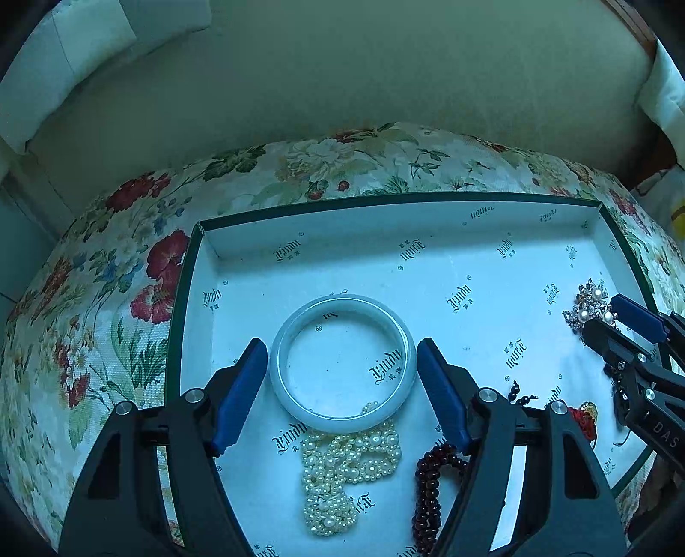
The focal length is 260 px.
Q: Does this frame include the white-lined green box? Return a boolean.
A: True
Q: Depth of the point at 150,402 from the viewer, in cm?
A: 11.3 cm.
